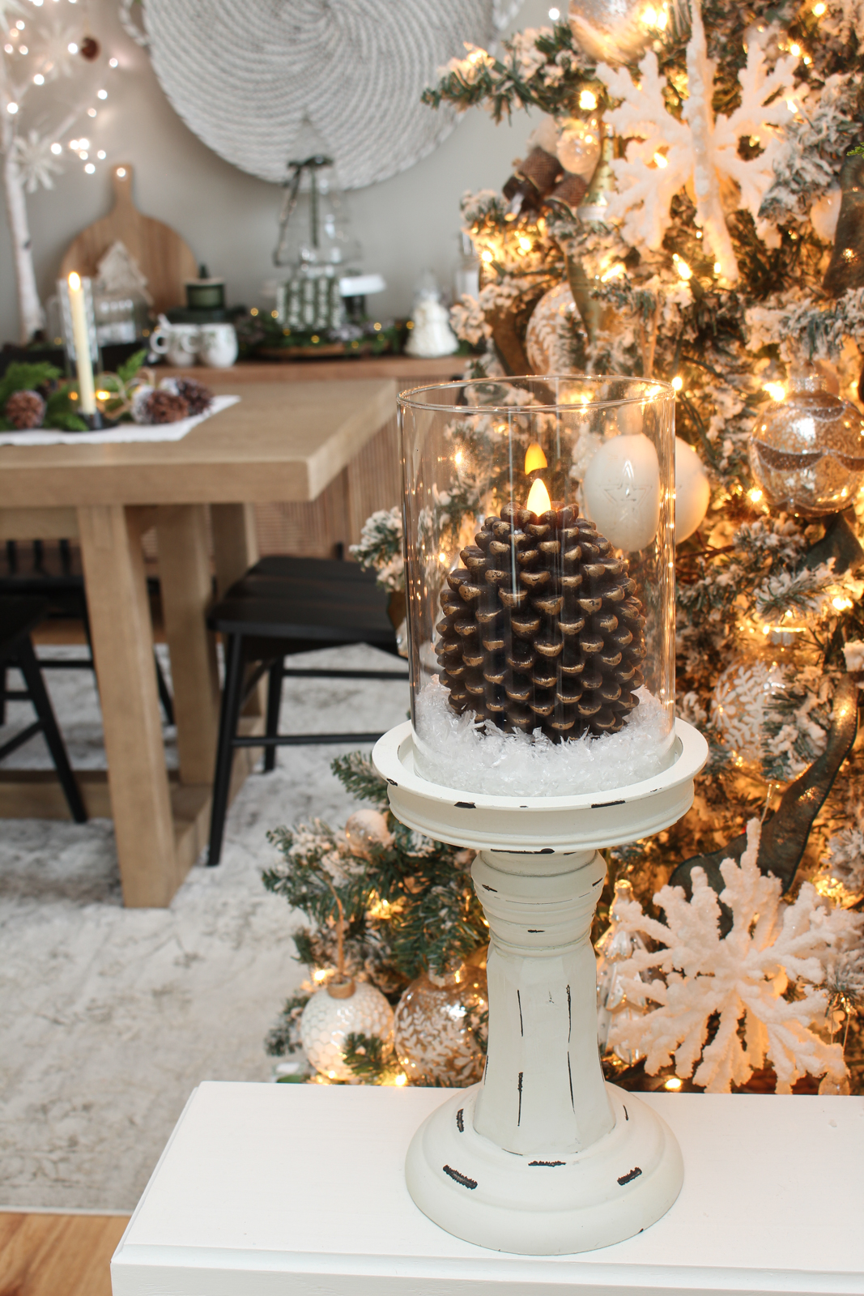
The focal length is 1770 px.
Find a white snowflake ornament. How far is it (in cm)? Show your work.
Location: (734, 980)
Edges: (705, 1089), (757, 822)
Span in the image = √((757 - 705)² + (1089 - 822)²) = 272 px
Real span ≈ 20.1 cm
Distance = focal length · real span / span in the image = 1770 · 20.1 / 272 = 130.8 cm
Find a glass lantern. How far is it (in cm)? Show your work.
Location: (539, 582)
Edges: (535, 380), (543, 792)
Span in the image = √((543 - 535)² + (792 - 380)²) = 412 px
Real span ≈ 24.3 cm
Distance = focal length · real span / span in the image = 1770 · 24.3 / 412 = 104.4 cm
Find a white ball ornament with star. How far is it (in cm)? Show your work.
Location: (624, 492)
Edges: (623, 433), (626, 551)
Span in the image = √((626 - 623)² + (551 - 433)²) = 118 px
Real span ≈ 7.1 cm
Distance = focal length · real span / span in the image = 1770 · 7.1 / 118 = 106.5 cm
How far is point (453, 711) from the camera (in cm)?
106.0
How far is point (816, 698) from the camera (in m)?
1.308
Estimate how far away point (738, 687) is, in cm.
134.9
